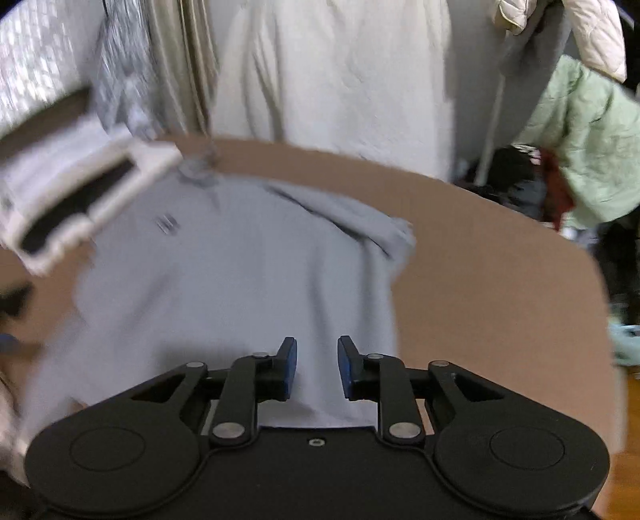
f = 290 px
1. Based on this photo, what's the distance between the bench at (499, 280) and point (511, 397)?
About 42.2 centimetres
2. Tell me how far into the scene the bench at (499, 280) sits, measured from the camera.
About 40.8 centimetres
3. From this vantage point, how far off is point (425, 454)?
About 5.0 centimetres
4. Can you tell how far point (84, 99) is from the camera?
About 85.5 centimetres
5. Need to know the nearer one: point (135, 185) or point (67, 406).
Point (67, 406)
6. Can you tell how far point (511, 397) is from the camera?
About 6.2 centimetres
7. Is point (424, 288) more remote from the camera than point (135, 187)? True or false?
False
